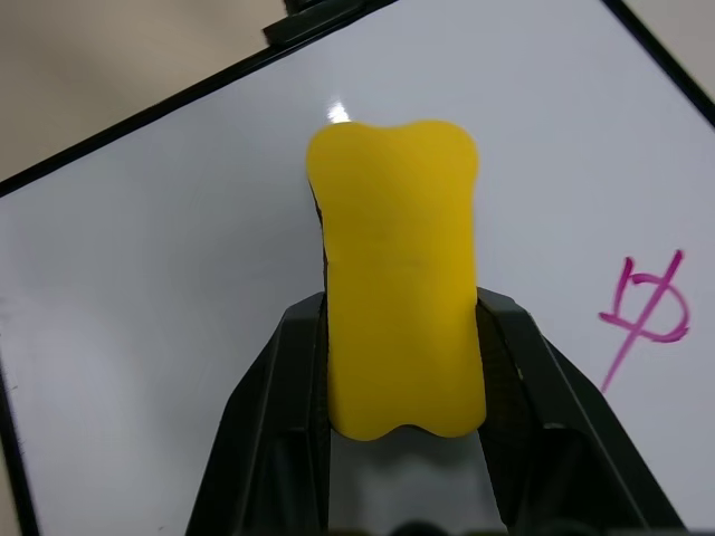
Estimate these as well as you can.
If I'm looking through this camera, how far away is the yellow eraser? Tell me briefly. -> Maybe 0.088 m.
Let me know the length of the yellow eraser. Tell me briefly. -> It measures roughly 0.063 m.
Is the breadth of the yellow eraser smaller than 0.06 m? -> Yes
